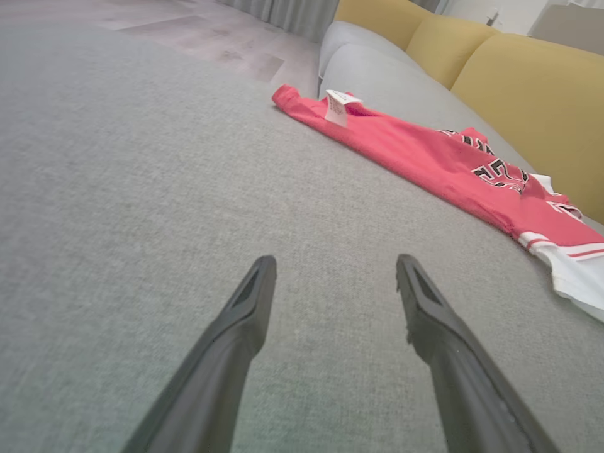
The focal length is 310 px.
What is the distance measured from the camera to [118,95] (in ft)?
0.824

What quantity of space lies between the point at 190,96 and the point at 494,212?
11.78 inches

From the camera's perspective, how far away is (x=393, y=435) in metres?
0.130

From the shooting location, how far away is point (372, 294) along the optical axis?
0.582ft

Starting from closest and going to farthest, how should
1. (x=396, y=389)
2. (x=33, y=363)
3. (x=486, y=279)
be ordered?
1. (x=33, y=363)
2. (x=396, y=389)
3. (x=486, y=279)

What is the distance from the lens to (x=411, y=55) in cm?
228.5

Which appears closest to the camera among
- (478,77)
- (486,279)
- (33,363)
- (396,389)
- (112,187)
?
(33,363)

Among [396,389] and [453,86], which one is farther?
[453,86]

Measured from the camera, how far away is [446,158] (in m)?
0.337

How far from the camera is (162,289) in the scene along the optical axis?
146 millimetres

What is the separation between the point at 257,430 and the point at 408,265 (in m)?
0.089

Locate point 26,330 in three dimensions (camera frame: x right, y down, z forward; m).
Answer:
(-0.105, 0.040, 0.122)

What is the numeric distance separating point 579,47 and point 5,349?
1818 millimetres

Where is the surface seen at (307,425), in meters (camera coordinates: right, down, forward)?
(0.002, 0.083, 0.125)

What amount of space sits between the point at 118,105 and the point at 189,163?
82 millimetres

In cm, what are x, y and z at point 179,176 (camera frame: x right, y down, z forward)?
(-7.5, -3.1, 20.0)

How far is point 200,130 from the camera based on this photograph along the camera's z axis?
0.245 meters

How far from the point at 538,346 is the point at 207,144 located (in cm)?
27.1

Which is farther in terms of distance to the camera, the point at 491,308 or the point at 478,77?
the point at 478,77

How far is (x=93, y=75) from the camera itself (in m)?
0.268

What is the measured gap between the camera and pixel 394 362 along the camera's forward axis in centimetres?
15.3

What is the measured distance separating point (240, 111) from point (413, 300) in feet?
0.860
